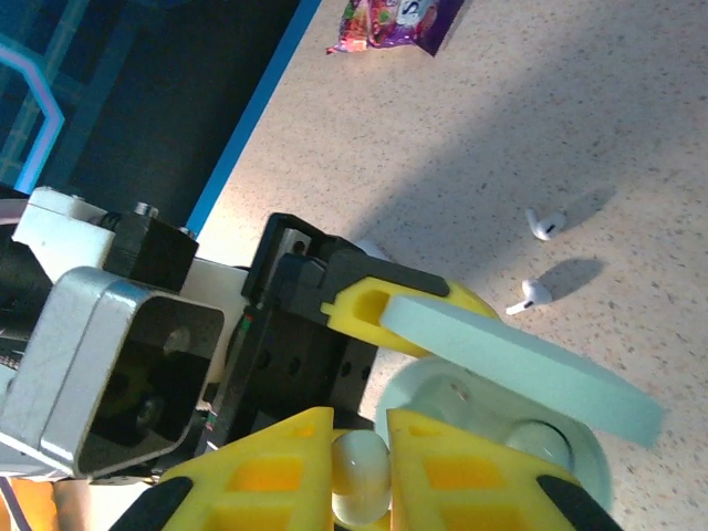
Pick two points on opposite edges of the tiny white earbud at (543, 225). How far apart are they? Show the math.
Physical span: about 2.3 cm
Edges: (529, 223), (562, 228)
Apparent span = sqrt((562 - 529)^2 + (228 - 223)^2) = 33 px
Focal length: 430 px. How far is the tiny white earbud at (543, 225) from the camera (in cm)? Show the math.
Distance from the camera = focal length * physical span / apparent span = 430 * 2.3 / 33 = 30.0 cm
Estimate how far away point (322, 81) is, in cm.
54.9
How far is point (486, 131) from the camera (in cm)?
37.1
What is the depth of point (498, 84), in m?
0.376
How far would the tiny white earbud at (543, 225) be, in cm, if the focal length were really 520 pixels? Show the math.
Distance from the camera = focal length * physical span / apparent span = 520 * 2.3 / 33 = 36.2 cm
